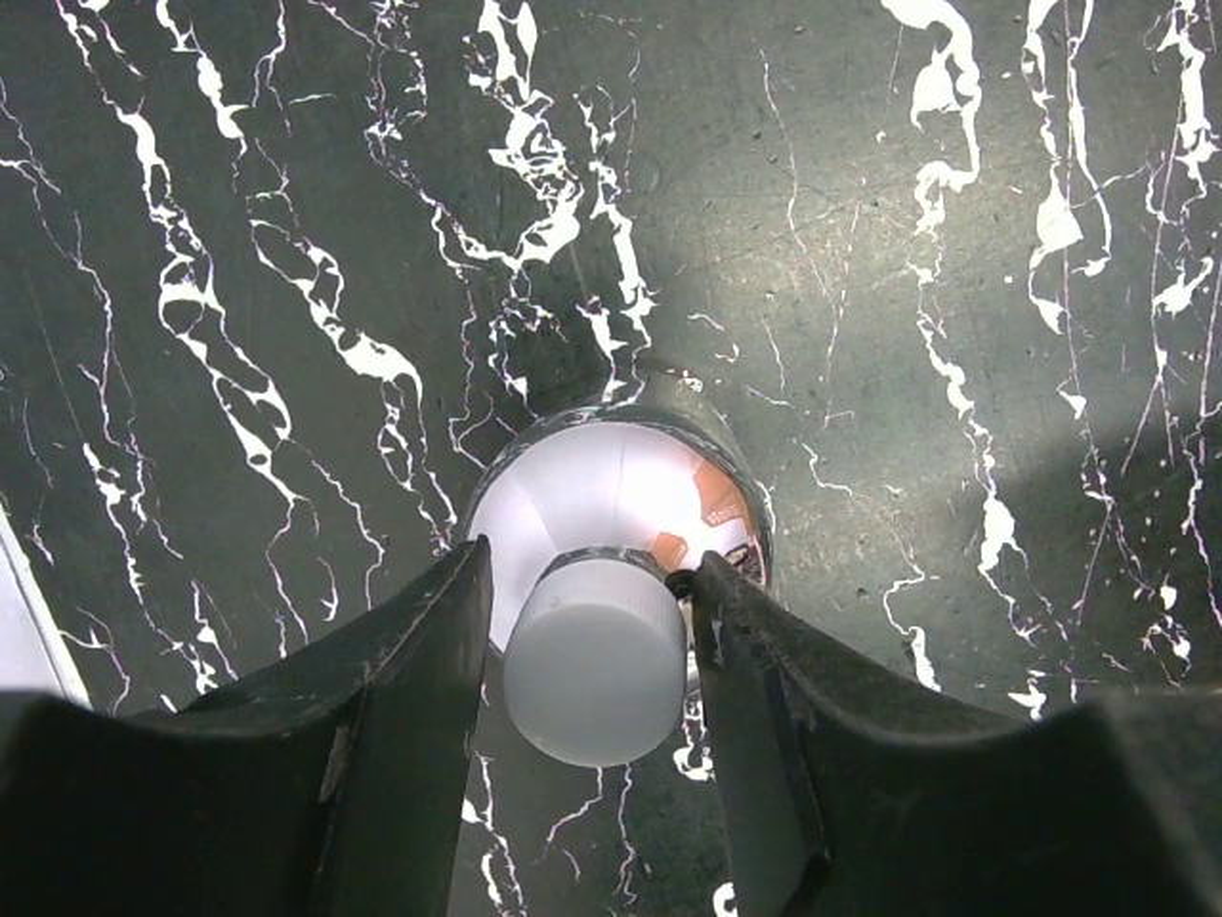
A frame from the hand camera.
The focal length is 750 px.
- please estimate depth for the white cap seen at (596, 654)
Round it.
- about 12 cm
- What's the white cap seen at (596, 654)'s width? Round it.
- about 3 cm
